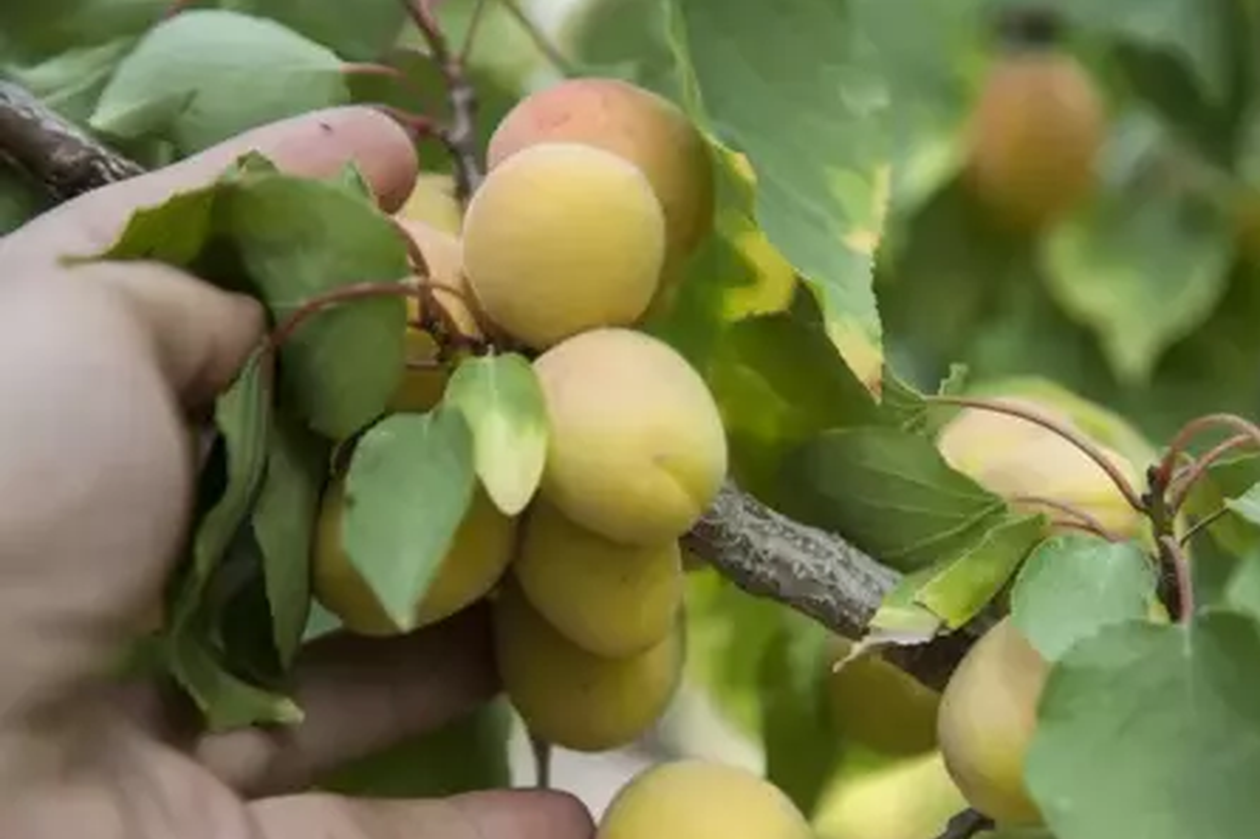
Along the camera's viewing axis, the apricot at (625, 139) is 54.5 cm out.
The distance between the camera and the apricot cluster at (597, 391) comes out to 50.5 cm.
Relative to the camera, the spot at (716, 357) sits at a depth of 58.9 cm.
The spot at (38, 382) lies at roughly 48.5 cm from the camera.
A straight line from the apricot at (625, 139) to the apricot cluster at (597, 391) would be 6.3 cm long.
